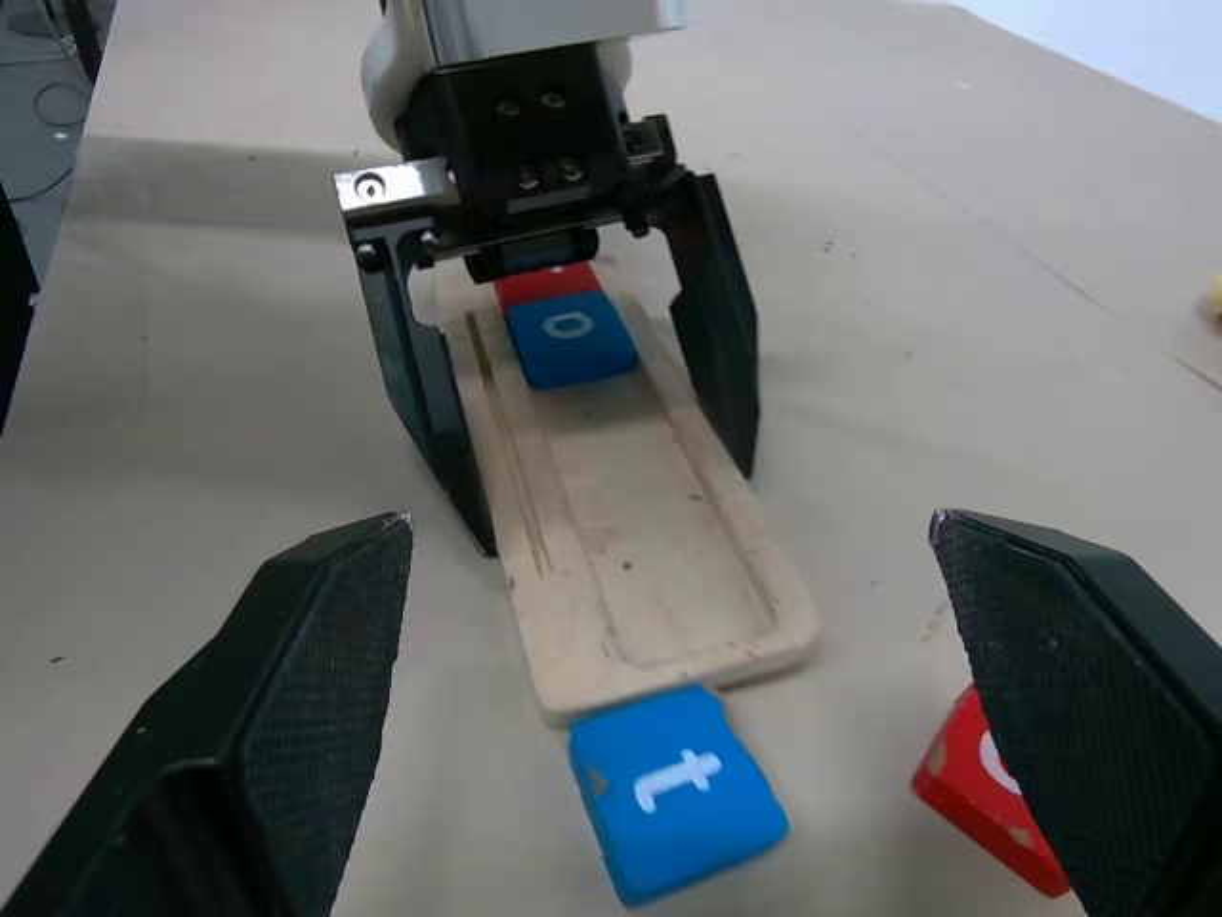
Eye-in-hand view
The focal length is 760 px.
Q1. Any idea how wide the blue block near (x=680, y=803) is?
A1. about 3.2 cm

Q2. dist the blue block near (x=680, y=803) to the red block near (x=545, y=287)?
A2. about 16.1 cm

